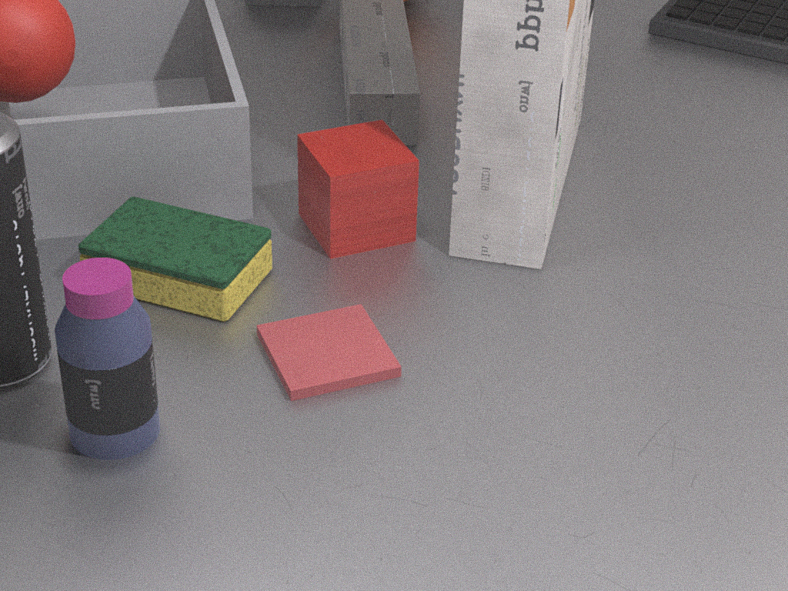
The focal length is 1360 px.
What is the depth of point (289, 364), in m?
0.69
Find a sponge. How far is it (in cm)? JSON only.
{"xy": [184, 255], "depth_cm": 73.1}
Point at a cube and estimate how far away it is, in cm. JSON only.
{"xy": [357, 188], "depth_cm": 76.4}
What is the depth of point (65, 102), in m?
0.93
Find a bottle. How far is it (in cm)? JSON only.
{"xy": [106, 362], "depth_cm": 60.4}
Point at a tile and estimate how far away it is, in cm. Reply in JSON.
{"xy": [328, 352], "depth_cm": 69.9}
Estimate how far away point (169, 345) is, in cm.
71.1
